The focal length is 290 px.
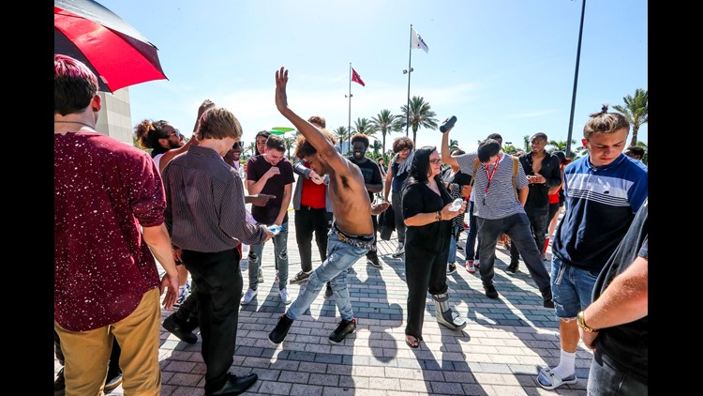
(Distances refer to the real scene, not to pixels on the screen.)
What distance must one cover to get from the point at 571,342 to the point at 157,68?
13.0 feet

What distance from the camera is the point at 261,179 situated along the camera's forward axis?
3705 mm

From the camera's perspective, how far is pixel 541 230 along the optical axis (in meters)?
5.01

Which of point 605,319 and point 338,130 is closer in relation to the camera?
point 605,319

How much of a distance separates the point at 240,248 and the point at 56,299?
1129 millimetres

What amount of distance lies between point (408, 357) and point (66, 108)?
2977 millimetres

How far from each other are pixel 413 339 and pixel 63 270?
2705mm

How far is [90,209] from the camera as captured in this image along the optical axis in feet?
4.32

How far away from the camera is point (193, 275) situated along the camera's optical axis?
2.10 meters

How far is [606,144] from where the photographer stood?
206cm

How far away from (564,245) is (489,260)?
1801 millimetres

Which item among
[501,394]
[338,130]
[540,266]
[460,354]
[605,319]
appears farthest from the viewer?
[338,130]

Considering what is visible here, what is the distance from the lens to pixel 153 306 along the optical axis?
5.27 ft

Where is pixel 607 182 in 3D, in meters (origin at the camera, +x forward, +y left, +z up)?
(2.09, -1.85, 0.11)

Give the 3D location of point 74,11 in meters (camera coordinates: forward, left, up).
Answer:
(1.49, 1.43, 0.96)

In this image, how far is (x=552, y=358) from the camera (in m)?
2.74

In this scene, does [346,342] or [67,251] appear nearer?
[67,251]

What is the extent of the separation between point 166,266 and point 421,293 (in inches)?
84.3

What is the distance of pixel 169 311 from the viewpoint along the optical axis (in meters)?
3.60

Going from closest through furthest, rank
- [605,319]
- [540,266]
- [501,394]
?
[605,319], [501,394], [540,266]

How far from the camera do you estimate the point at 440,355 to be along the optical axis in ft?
9.05

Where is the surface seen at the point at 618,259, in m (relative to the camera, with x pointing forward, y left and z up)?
(1.24, -1.14, -0.26)

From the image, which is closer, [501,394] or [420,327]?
[501,394]
